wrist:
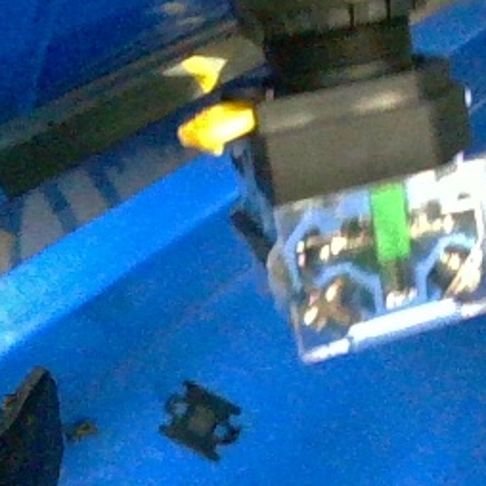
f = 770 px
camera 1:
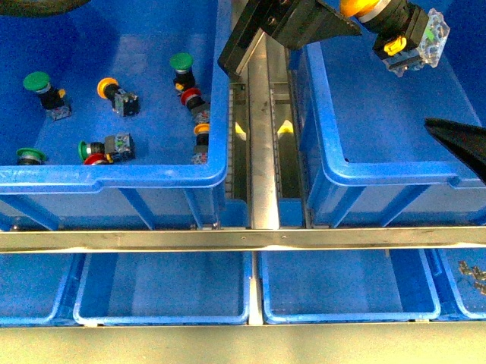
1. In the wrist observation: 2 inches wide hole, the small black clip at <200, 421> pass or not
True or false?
true
